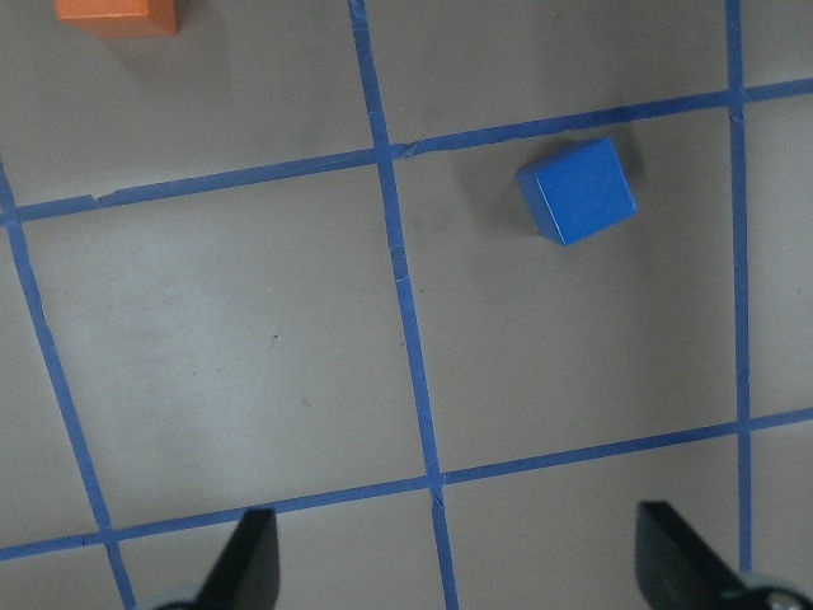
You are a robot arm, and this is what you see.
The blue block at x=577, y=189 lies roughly 24 centimeters from the fingertips.
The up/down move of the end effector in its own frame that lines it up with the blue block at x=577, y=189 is 10 centimeters up.
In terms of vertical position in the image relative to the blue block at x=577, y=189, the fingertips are further down.
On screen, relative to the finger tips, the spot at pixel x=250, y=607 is lower.
